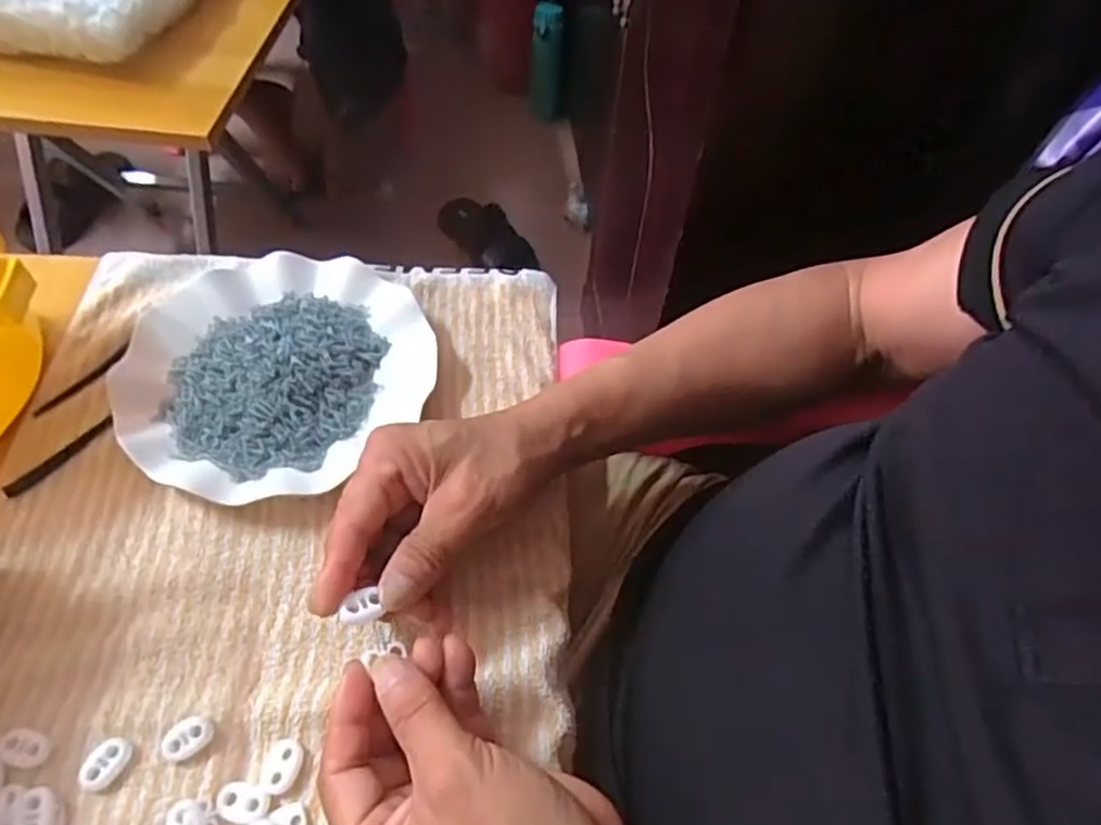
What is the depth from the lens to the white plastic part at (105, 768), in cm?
31.6
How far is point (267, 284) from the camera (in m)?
0.425
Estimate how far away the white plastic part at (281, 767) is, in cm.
31.9
